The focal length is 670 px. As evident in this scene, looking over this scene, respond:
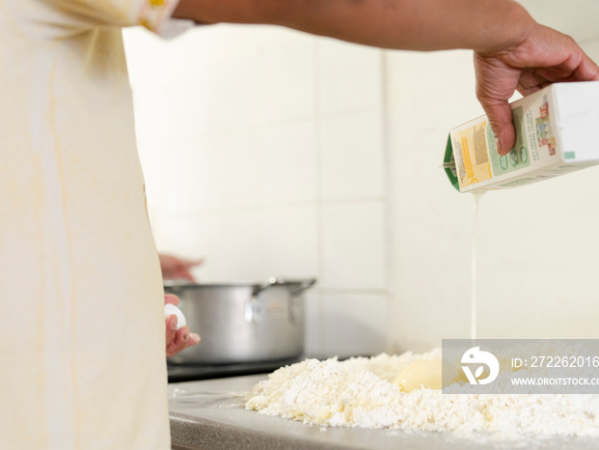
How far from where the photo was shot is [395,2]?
0.47 m

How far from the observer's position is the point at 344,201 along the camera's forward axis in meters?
1.38

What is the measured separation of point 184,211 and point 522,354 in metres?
1.09

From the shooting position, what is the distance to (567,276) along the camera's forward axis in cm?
102

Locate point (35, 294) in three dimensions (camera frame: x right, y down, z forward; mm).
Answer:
(-192, 50, 481)

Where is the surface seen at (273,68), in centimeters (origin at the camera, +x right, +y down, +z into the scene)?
(-6, -36, 155)

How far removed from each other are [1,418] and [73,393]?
0.05 metres

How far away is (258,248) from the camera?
1547mm

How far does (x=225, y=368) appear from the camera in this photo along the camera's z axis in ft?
3.89

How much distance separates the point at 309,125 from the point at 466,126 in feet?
2.36

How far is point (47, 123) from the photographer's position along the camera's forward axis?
0.49m

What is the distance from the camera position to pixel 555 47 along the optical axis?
0.57 metres

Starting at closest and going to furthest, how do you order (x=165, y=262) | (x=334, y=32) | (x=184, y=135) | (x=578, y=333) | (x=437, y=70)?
(x=334, y=32)
(x=578, y=333)
(x=437, y=70)
(x=165, y=262)
(x=184, y=135)

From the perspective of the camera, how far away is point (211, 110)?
168 cm

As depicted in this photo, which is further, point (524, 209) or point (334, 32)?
point (524, 209)

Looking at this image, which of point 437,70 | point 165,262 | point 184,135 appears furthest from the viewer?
point 184,135

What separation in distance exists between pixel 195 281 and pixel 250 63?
54cm

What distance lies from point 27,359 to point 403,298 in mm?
889

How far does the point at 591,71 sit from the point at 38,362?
1.73 feet

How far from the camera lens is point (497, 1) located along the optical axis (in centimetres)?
52

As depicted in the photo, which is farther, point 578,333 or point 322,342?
point 322,342

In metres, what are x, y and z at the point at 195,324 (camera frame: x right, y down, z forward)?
(-0.19, 0.18, 1.20)

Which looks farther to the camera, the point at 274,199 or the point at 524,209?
the point at 274,199
